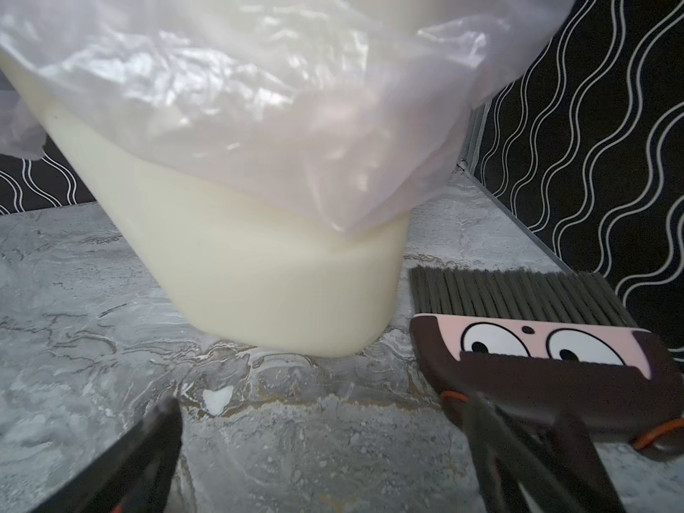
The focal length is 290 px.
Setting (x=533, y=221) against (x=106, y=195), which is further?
(x=533, y=221)

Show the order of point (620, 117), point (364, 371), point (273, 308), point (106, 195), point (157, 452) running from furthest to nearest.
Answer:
point (620, 117), point (364, 371), point (273, 308), point (106, 195), point (157, 452)

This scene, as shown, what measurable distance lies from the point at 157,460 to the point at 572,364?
22.6cm

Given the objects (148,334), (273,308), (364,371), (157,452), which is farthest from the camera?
(148,334)

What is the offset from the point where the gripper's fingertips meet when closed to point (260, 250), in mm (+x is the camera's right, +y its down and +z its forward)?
(-35, -51, 48)

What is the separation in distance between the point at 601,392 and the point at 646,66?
9.11 inches

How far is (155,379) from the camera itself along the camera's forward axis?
0.205 m

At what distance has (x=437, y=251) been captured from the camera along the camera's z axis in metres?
0.288

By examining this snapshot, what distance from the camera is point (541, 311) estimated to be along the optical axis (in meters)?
0.224

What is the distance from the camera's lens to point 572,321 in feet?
0.715

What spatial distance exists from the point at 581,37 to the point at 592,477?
0.333 m

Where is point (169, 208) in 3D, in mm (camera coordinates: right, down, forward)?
(-83, -21, 132)

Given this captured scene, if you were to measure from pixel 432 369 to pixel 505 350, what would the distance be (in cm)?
5.1

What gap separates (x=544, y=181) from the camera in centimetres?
34.6

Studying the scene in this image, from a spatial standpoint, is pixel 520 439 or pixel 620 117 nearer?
pixel 520 439

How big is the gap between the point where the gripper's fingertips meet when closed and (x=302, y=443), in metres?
0.099

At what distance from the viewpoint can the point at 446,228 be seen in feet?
1.022

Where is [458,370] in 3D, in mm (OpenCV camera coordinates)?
(72, 67, 187)

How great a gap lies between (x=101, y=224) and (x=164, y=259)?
28.6cm

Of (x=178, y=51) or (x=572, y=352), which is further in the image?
(x=572, y=352)

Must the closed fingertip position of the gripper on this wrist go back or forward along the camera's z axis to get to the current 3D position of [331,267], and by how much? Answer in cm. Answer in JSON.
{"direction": "forward", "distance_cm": 5.5}

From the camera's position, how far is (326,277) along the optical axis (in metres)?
0.156

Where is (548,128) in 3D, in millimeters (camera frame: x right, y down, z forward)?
(227, -132, 329)

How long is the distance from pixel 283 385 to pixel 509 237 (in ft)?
0.824

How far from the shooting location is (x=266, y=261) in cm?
14.9

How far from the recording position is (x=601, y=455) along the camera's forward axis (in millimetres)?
171

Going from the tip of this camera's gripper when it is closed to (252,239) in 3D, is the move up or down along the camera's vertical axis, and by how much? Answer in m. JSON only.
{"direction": "up", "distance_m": 0.056}
